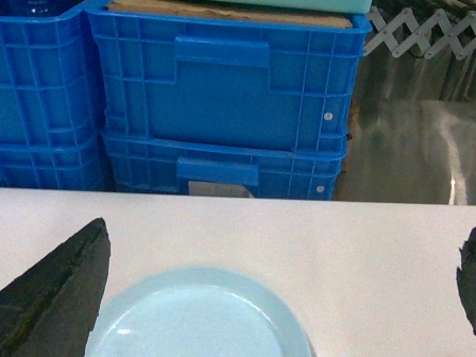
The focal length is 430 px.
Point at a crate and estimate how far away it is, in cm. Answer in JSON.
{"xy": [147, 165], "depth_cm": 55.5}
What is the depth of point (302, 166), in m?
0.54
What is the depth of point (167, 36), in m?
0.47
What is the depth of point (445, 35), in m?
1.38
